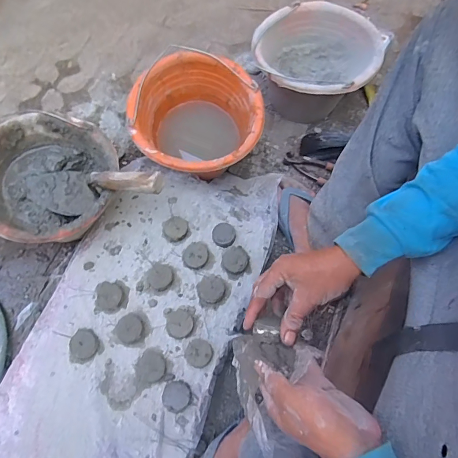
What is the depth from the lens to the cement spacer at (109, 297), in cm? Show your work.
Edges: (94, 296), (127, 296)
True size across the view ≈ 5.8 cm
Apparent size = 127 - 94 = 33 px
Focal length ≈ 380 px
Depth = focal length × true size / apparent size = 380 × 5.8 / 33 = 66.8 cm
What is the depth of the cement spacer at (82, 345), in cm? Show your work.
Edges: (83, 328), (83, 363)
True size across the view ≈ 5.9 cm
Apparent size = 363 - 328 = 35 px
Depth = focal length × true size / apparent size = 380 × 5.9 / 35 = 64.1 cm
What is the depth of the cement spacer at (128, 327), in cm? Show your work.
Edges: (130, 312), (130, 346)
True size across the view ≈ 5.6 cm
Apparent size = 346 - 312 = 34 px
Depth = focal length × true size / apparent size = 380 × 5.6 / 34 = 62.6 cm
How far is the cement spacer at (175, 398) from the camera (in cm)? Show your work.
Edges: (175, 379), (175, 413)
True size across the view ≈ 5.5 cm
Apparent size = 413 - 379 = 34 px
Depth = focal length × true size / apparent size = 380 × 5.5 / 34 = 61.5 cm
